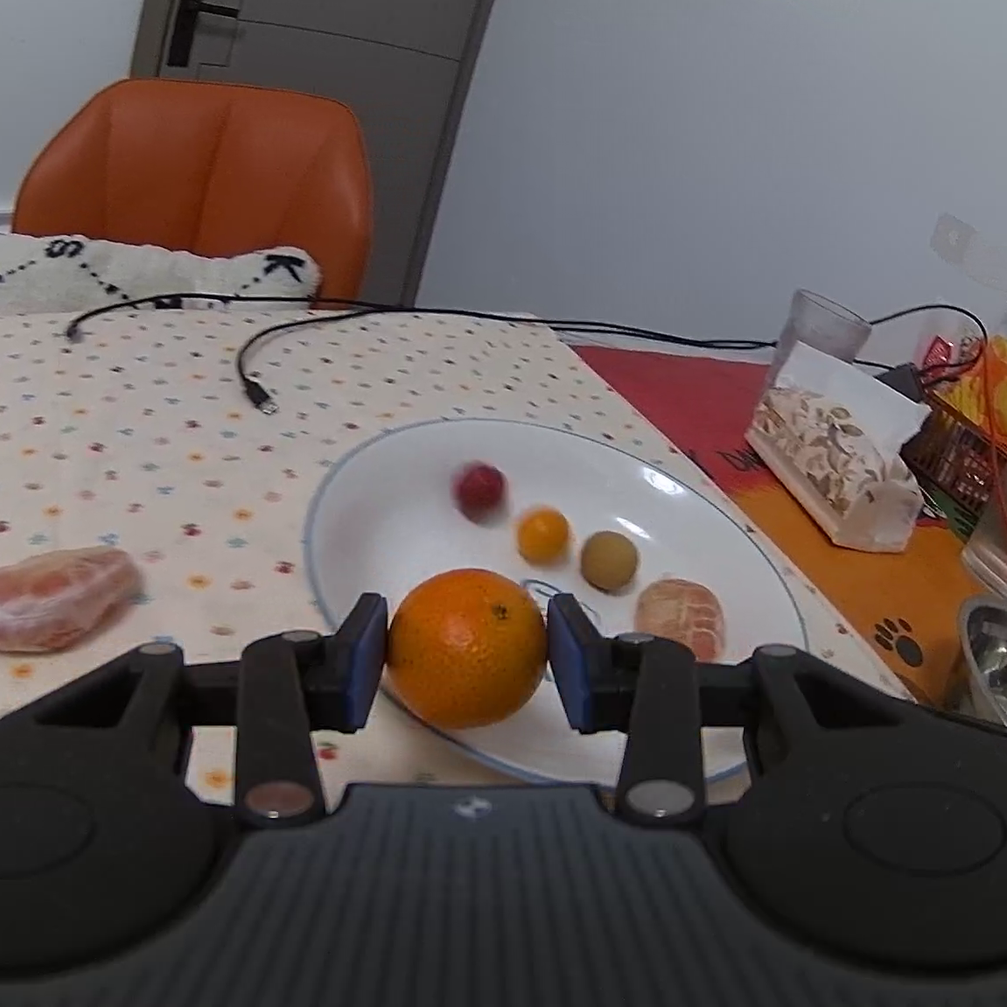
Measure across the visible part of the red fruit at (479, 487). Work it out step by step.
Physical size ≈ 2.5 cm
Endpoints: (457, 505), (500, 472)
Size in pixels = √((500 − 457)² + (505 − 472)²) = 54 px
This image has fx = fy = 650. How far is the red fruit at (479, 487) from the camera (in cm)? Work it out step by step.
Depth = focal length × physical size ÷ size in pixels = 650 × 2.5 ÷ 54 = 30.1 cm
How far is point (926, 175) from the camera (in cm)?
63.3
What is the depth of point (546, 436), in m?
0.327
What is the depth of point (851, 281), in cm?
76.3
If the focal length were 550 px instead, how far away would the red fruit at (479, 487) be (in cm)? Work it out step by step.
Depth = focal length × physical size ÷ size in pixels = 550 × 2.5 ÷ 54 = 25.5 cm
